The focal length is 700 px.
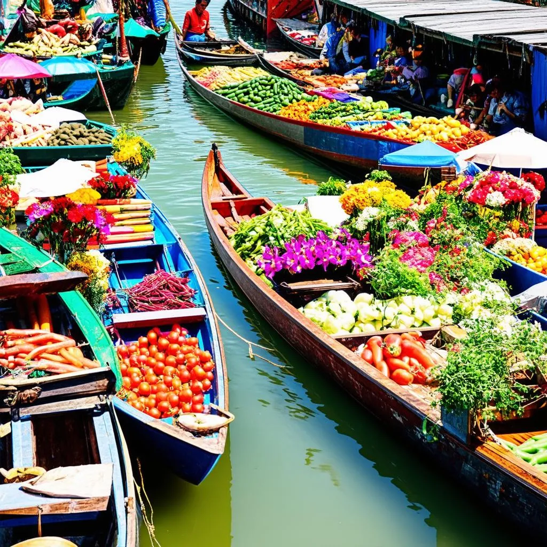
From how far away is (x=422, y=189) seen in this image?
9336 millimetres

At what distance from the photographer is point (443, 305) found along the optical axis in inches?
270

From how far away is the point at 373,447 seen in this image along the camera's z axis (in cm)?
608

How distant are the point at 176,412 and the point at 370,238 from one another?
3.44 meters

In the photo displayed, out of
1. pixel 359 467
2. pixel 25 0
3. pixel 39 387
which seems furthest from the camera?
pixel 25 0

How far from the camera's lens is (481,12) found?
16.4 metres

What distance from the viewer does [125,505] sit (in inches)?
159

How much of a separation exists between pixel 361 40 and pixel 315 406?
16.2 meters

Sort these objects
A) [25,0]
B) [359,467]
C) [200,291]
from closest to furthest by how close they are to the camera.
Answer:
[359,467] < [200,291] < [25,0]

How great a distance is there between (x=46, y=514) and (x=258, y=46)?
27.5 metres

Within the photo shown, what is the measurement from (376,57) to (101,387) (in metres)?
16.5

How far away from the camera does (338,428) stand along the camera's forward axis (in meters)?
6.37

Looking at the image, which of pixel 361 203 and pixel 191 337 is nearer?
pixel 191 337

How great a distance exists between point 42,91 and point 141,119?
9.73ft

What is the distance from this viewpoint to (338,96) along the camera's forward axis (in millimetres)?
15805

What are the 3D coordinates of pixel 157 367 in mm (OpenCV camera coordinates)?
(-984, 794, 5953)

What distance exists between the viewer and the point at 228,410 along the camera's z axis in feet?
20.9

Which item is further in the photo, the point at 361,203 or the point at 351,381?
the point at 361,203

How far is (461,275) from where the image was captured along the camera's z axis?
7.23 m

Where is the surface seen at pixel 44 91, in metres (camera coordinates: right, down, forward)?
(-5.03, -4.01, 15.45)

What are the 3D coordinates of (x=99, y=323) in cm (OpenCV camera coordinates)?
(-150, 44, 606)

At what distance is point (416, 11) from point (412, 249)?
37.1 feet
